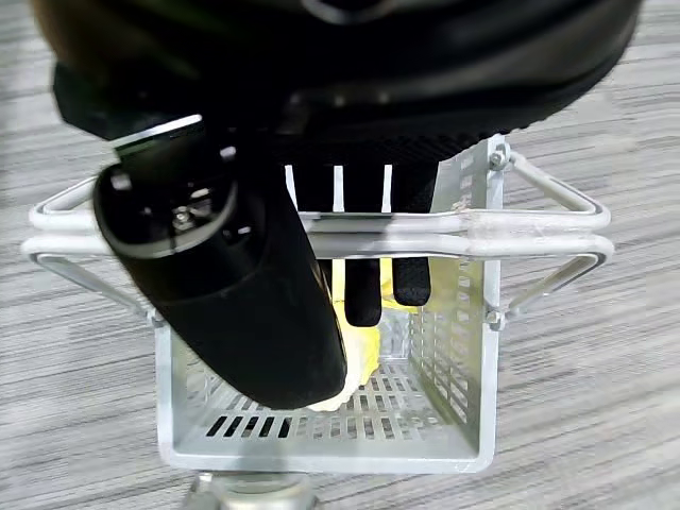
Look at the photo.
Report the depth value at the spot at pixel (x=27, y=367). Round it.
Estimated at 57 centimeters.
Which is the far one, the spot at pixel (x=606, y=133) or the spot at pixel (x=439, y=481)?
The spot at pixel (x=606, y=133) is more distant.
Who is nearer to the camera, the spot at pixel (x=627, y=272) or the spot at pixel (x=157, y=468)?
The nearer one is the spot at pixel (x=157, y=468).
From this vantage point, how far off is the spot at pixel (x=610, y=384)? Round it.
61 centimeters, roughly.
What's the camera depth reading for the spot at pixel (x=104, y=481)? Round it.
Approximately 53 centimeters.
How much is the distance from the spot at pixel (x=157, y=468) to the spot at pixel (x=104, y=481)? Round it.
Best guess: 9 centimeters.
